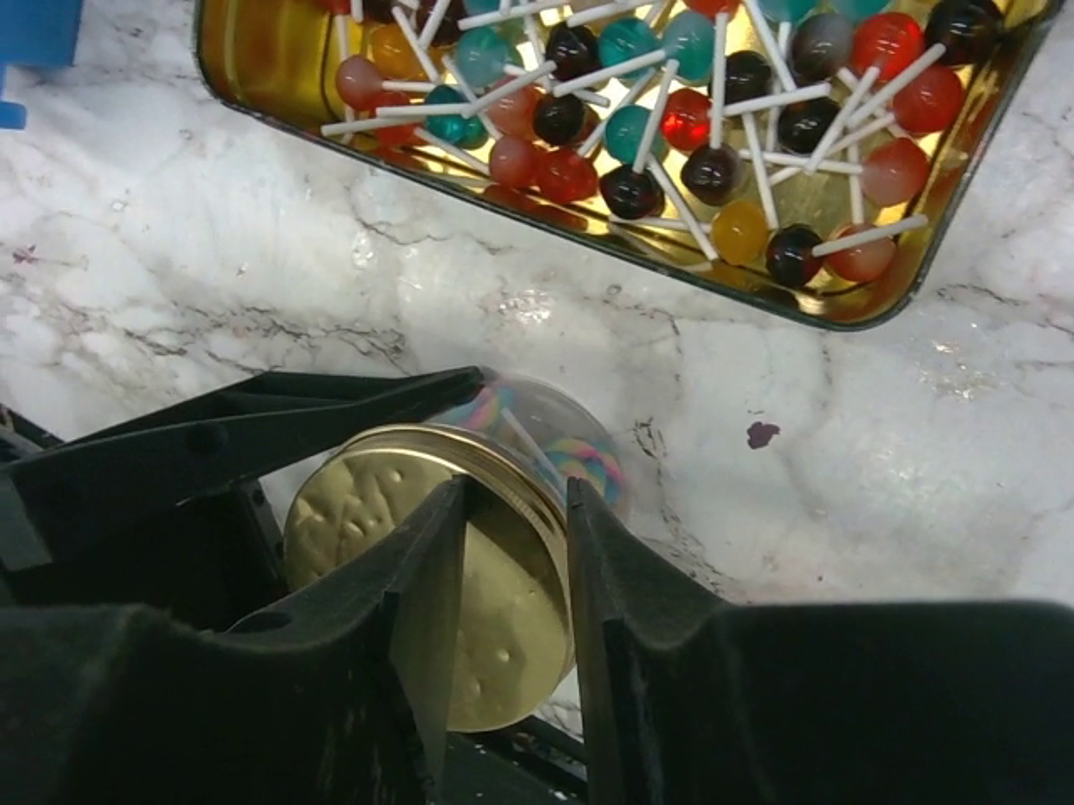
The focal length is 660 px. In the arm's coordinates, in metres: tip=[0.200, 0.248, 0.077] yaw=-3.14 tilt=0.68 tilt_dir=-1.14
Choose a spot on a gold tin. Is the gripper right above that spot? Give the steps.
Gold tin: at (516, 641)
Going straight down, the gripper lands at: (520, 489)
Offset right in the image ≈ -0.001 m
Offset up in the image ≈ -0.039 m
Image right, in the arm's axes = (cos(yaw), sin(yaw)) = (cos(-3.14), sin(-3.14)) = (-1.000, -0.002)
Image up, in the arm's axes = (-sin(yaw), cos(yaw)) = (0.002, -1.000)
Move = offset right * image right + offset up * image up = -0.001 * (-1.000, -0.002) + (-0.039) * (0.002, -1.000) = (0.001, 0.039) m
New position = tip + move = (0.200, 0.248) + (0.001, 0.039) = (0.201, 0.287) m
Distance to move = sqrt(0.001^2 + 0.039^2) = 0.039 m
Lined up (within 0.02 m)? 0.039 >= 0.02, so no
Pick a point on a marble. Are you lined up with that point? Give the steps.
Marble: at (192, 250)
Going straight down, the gripper lands at: (520, 489)
Offset right in the image ≈ -0.148 m
Offset up in the image ≈ 0.053 m
Image right, in the arm's axes = (cos(yaw), sin(yaw)) = (cos(-3.14), sin(-3.14)) = (-1.000, -0.002)
Image up, in the arm's axes = (-sin(yaw), cos(yaw)) = (0.002, -1.000)
Move = offset right * image right + offset up * image up = -0.148 * (-1.000, -0.002) + 0.053 * (0.002, -1.000) = (0.148, -0.053) m
New position = tip + move = (0.200, 0.248) + (0.148, -0.053) = (0.348, 0.195) m
Distance to move = sqrt(0.148^2 + (-0.053)^2) = 0.157 m
Lined up (within 0.02 m)? 0.157 >= 0.02, so no
